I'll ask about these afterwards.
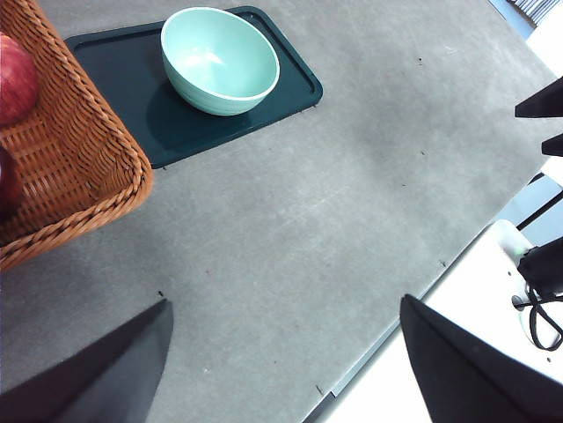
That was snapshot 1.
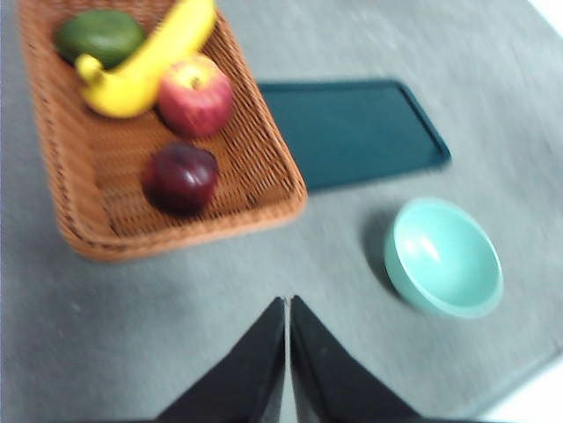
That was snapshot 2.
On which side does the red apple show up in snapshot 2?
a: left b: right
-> a: left
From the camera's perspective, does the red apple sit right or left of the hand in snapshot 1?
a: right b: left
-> b: left
